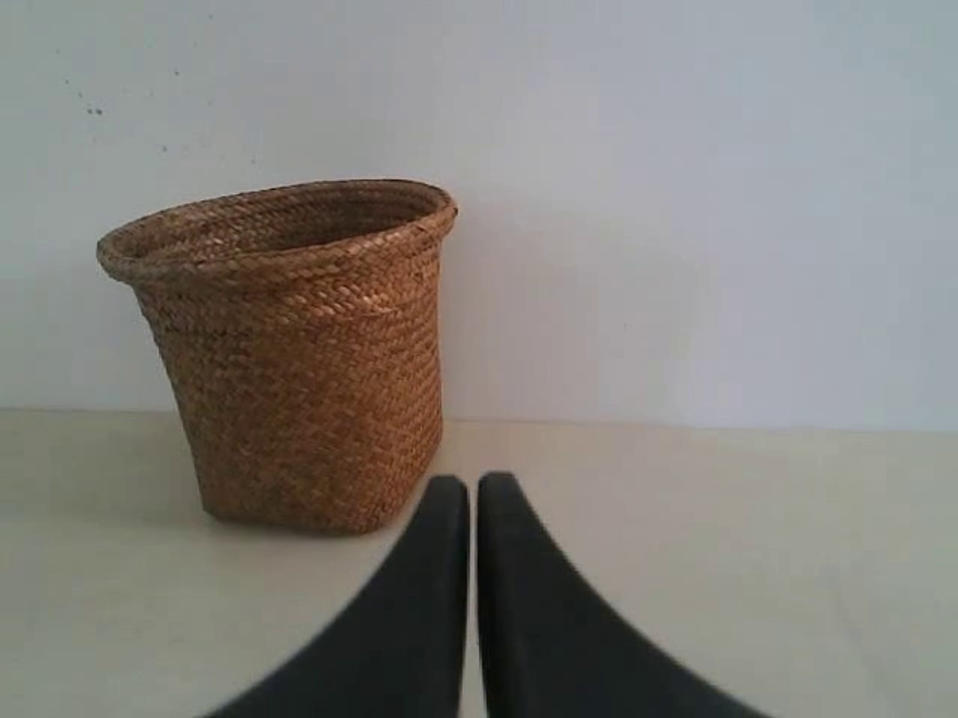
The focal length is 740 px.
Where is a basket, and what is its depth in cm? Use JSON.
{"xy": [301, 358], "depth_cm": 47.5}
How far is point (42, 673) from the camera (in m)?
0.45
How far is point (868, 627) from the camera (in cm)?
44.4
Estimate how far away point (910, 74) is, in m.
0.54
